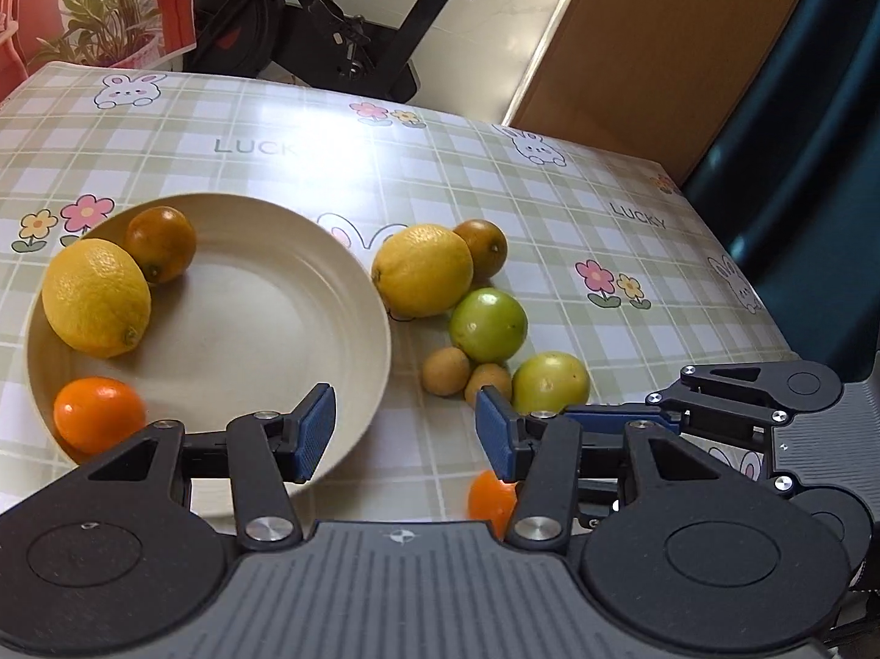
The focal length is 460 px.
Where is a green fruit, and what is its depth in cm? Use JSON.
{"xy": [488, 325], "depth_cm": 24.9}
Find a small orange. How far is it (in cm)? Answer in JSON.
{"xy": [95, 413], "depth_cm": 15.4}
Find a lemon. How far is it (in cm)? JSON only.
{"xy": [95, 289], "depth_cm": 17.1}
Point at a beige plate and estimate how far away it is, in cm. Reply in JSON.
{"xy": [275, 311], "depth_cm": 25.2}
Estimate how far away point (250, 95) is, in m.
0.409
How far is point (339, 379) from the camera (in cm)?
23.3
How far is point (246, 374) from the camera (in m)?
0.223
